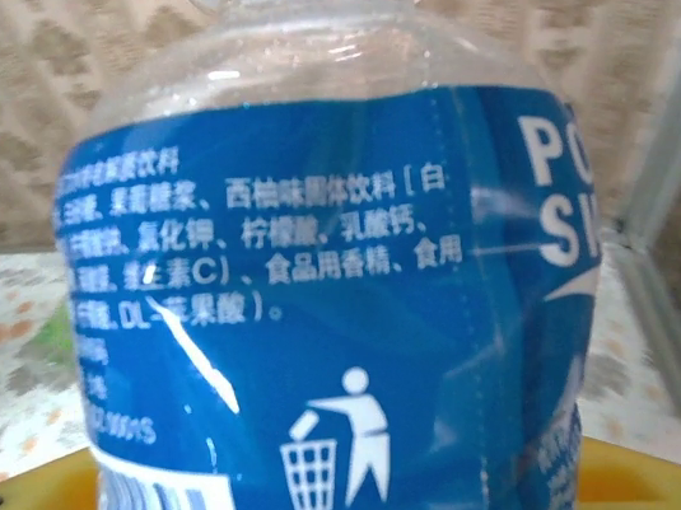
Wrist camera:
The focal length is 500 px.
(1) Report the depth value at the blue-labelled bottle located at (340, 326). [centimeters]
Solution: 6.0 cm.
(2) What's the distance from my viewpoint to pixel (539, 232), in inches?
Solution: 2.6 in.
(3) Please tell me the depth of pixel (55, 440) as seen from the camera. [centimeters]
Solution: 56.1 cm.
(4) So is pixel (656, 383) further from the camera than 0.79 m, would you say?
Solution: No.
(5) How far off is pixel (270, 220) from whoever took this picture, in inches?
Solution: 2.4 in.
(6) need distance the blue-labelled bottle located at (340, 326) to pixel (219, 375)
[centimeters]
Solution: 1.5 cm.
